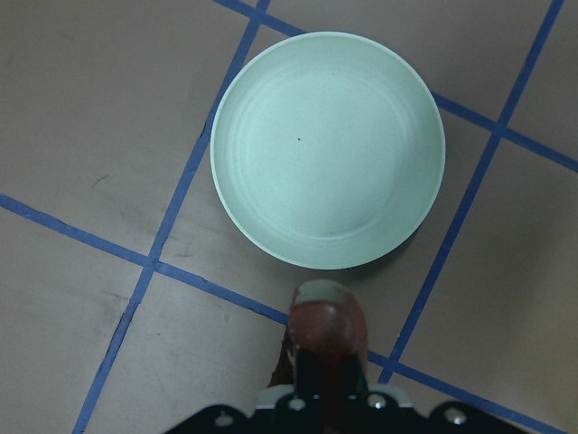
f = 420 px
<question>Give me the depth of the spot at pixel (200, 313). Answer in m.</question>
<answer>0.381</answer>
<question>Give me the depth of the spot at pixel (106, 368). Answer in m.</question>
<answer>0.380</answer>
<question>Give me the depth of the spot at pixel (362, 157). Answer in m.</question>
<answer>0.375</answer>
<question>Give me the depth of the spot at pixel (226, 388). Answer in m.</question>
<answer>0.386</answer>
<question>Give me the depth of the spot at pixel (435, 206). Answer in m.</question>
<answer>0.383</answer>
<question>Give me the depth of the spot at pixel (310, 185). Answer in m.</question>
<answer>0.374</answer>
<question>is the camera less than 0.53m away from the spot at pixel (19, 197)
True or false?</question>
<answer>True</answer>
